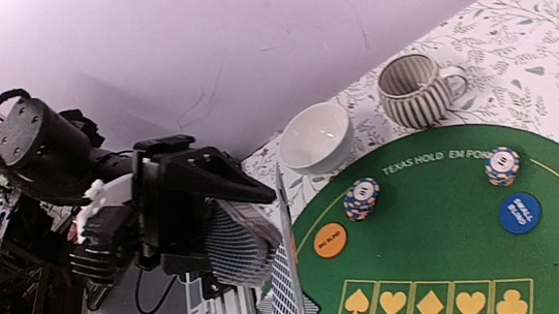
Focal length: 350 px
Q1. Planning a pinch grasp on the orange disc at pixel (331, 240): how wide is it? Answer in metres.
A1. 0.050

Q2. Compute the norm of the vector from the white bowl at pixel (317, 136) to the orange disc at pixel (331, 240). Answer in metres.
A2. 0.168

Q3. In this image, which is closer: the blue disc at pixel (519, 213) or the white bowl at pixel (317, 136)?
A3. blue disc

